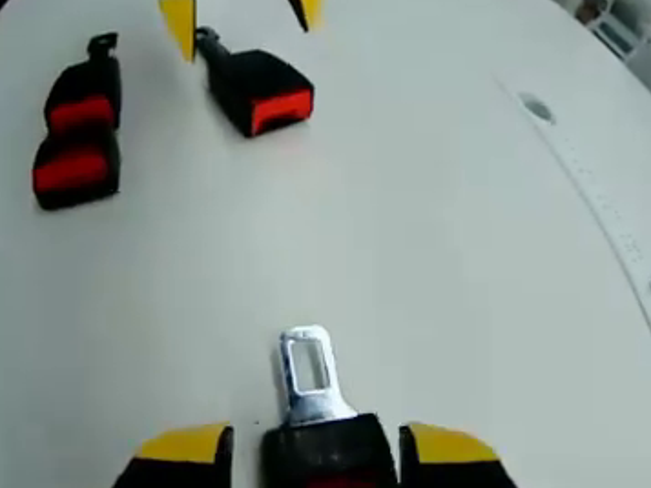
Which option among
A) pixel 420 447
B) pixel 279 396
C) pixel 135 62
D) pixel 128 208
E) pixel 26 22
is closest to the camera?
pixel 420 447

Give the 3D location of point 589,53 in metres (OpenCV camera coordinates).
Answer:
(0.528, -0.379, 0.562)

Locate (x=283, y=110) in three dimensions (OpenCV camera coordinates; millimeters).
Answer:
(-25, -83, 228)

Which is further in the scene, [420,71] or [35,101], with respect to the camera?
[420,71]

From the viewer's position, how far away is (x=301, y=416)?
0.148 meters

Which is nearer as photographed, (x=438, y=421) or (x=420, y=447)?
(x=420, y=447)

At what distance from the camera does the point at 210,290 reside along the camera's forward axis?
17.8 centimetres

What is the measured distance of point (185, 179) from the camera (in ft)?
0.689

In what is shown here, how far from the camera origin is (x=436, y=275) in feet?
0.684

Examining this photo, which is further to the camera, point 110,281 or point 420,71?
point 420,71

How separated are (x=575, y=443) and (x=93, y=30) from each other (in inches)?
20.12

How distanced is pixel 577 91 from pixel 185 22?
1.592 feet

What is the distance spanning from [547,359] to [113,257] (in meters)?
0.249

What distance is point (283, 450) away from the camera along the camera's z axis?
0.129 meters

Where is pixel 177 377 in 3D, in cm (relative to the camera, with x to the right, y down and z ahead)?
(-6.4, 5.9, 15.4)

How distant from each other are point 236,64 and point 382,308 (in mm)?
184

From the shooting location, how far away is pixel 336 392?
0.518ft

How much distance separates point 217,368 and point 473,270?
0.151 metres

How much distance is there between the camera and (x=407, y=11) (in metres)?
0.406

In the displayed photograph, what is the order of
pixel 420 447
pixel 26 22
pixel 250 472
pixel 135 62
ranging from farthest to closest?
1. pixel 26 22
2. pixel 135 62
3. pixel 250 472
4. pixel 420 447

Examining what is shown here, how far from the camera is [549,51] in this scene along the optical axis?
18.56 inches

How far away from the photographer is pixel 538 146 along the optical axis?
1.001 ft

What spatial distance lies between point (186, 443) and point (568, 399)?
0.210 m
